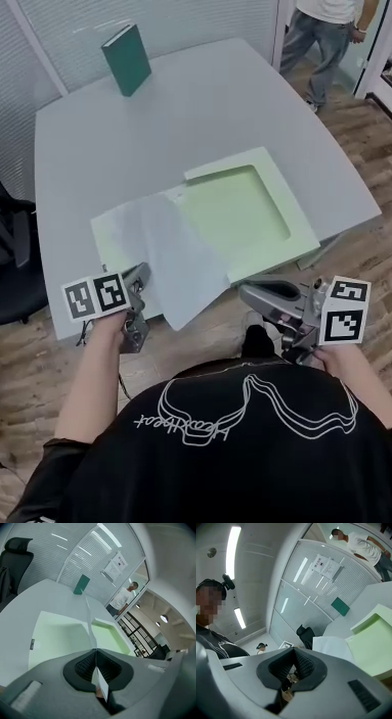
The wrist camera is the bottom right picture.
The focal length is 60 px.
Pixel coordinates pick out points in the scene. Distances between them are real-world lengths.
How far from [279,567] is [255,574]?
1211 mm

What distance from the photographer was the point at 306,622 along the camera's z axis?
1.392 meters

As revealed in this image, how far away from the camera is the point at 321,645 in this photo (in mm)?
292

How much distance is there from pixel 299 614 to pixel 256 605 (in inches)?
100.48

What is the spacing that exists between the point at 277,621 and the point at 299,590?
1.512 metres

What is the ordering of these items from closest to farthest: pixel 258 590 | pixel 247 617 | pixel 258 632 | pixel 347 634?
pixel 347 634 → pixel 258 590 → pixel 247 617 → pixel 258 632

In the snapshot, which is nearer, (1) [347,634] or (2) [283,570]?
(1) [347,634]

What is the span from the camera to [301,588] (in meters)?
1.132

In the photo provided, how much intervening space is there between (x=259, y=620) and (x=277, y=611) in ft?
6.913

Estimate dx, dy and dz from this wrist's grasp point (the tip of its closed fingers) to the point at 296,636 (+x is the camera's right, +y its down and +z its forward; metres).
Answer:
(0.095, 0.449, 1.725)

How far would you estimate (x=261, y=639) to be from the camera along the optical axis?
3.211 metres

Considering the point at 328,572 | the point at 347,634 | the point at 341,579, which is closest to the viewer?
the point at 347,634

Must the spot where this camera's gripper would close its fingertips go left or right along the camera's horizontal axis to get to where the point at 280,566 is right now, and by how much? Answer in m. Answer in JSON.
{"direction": "left", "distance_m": 0.362}

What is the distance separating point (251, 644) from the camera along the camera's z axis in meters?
2.839

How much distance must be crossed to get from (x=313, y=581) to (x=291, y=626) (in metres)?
1.337

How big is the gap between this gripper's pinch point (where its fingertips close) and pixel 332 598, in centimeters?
108.8

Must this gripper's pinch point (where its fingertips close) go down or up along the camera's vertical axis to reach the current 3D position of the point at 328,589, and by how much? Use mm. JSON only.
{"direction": "up", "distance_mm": 592}

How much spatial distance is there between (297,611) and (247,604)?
2540 mm

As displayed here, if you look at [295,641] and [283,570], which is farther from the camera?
[295,641]

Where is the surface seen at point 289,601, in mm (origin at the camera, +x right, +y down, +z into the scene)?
(-118, -523, 1489)

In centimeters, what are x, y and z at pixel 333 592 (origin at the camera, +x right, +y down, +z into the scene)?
(65.9, -47.3, 80.4)

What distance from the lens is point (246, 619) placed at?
278.2cm

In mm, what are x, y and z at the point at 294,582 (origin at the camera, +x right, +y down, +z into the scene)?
(1, -877, 1191)

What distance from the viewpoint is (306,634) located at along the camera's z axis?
3.981 feet

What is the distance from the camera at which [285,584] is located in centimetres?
135.3

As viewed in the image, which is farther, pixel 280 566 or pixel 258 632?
pixel 258 632

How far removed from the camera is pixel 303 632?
128.3 cm
